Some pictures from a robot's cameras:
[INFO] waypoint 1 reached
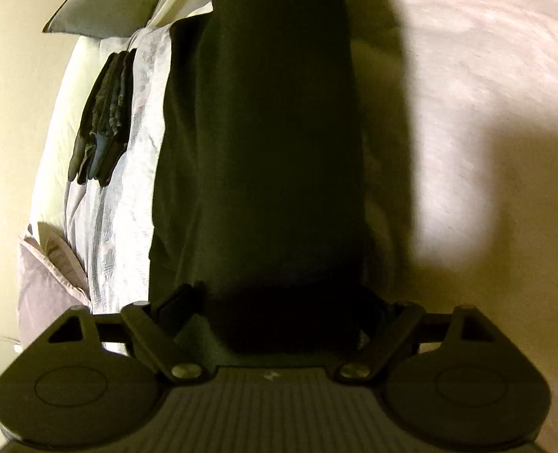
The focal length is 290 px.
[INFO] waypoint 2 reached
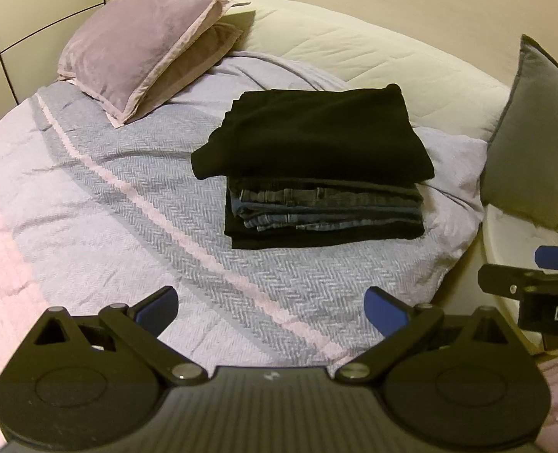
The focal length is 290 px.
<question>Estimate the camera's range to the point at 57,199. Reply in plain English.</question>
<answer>The point at 57,199 has a depth from the camera of 0.527 metres.</answer>
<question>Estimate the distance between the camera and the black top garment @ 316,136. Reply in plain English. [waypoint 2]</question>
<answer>From the lens, the black top garment @ 316,136 is about 0.450 metres away.</answer>
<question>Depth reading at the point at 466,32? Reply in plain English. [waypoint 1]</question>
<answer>The distance from the camera to the point at 466,32 is 0.102 metres.</answer>
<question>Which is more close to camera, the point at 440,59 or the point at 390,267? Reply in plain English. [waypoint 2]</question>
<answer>Depth-wise, of the point at 440,59 and the point at 390,267, the nearer is the point at 390,267.</answer>
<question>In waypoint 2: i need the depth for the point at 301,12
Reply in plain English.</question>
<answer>Seen from the camera, the point at 301,12 lies at a depth of 0.718 metres.</answer>
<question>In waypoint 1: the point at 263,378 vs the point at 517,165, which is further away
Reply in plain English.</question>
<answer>Depth comparison of the point at 263,378 and the point at 517,165: the farther is the point at 517,165.</answer>
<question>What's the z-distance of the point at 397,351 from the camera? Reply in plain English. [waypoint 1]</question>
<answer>The point at 397,351 is at a depth of 0.070 metres.</answer>
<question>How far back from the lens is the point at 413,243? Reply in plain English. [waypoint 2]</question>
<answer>Along the camera's viewing axis, the point at 413,243 is 0.465 metres out.</answer>
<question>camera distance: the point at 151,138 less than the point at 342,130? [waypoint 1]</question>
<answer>Nope.</answer>
